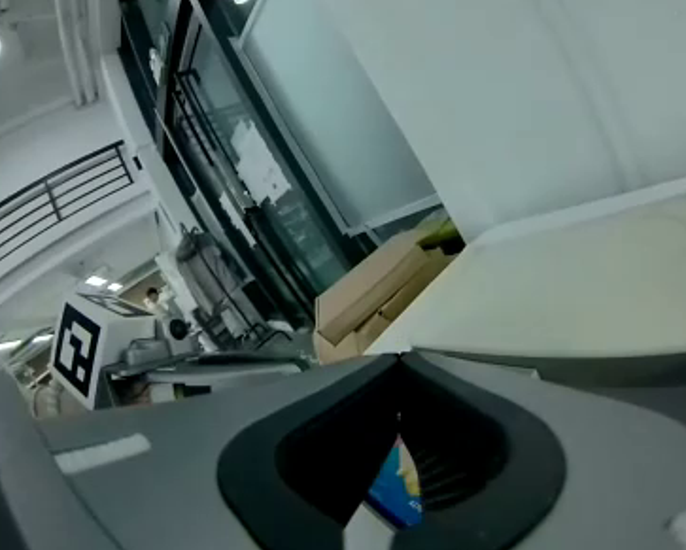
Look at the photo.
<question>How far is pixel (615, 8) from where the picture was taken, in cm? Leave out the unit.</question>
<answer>16.5</answer>
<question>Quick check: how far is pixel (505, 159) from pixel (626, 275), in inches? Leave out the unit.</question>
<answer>15.4</answer>
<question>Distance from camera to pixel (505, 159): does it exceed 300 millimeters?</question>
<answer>Yes</answer>
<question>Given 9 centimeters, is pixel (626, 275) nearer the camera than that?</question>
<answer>No</answer>
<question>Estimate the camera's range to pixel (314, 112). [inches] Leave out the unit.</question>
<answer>45.6</answer>
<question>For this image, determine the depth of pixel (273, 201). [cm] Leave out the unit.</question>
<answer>181.7</answer>
